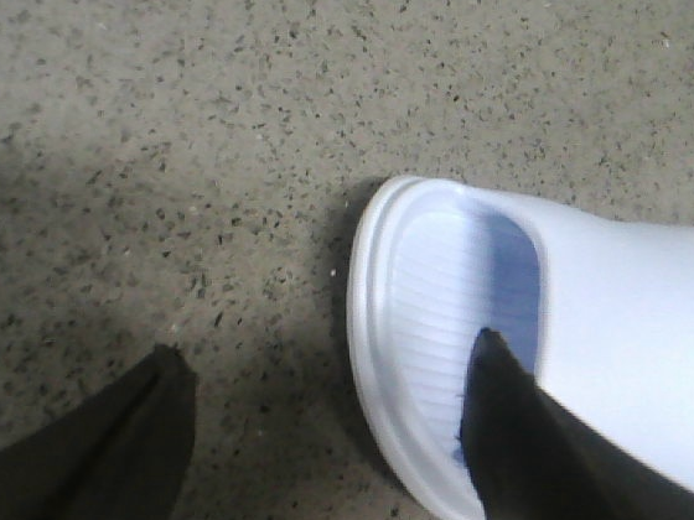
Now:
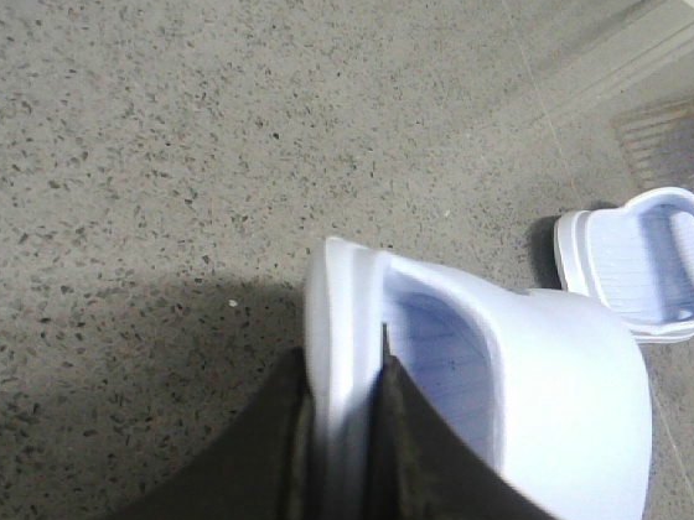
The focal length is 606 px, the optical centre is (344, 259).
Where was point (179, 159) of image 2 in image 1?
[633, 207]
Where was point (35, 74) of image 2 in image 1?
[548, 125]
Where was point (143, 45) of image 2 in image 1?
[617, 97]
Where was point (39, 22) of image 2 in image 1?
[553, 77]
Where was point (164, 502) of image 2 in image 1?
on the gripper
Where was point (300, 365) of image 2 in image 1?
on the gripper
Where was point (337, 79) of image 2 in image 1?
out of view
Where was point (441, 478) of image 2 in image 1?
on the gripper
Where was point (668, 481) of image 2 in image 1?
out of view
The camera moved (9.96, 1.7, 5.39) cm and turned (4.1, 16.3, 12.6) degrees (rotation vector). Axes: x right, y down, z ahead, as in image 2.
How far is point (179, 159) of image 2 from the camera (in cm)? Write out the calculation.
Same point in image 1: (633, 207)
Lens distortion: small
With the camera's turn undone = (633, 207) rotated by (-4.1, -16.3, -12.6) degrees = (431, 215)
Shift in x = 431 - 179 = 252 px
Pixels from centre = 431 - 344 = 87 px
Depth = (focal length * move right - pixels from centre * move ahead) / shift = (606 * 9.96 - 87 * 5.39) / 252 = (6035.76 - 468.93) / 252 = 5566.83 / 252 = 22.1 cm
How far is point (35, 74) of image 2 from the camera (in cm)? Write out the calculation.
Same point in image 1: (548, 125)
Lens distortion: small
With the camera's turn undone = (548, 125) rotated by (-4.1, -16.3, -12.6) degrees = (341, 154)
Shift in x = 341 - 35 = 306 px
Pixels from centre = 341 - 344 = -3 px
Depth = (focal length * move right - pixels from centre * move ahead) / shift = (606 * 9.96 - (-3) * 5.39) / 306 = (6035.76 - (-16.17)) / 306 = 6051.93 / 306 = 19.8 cm
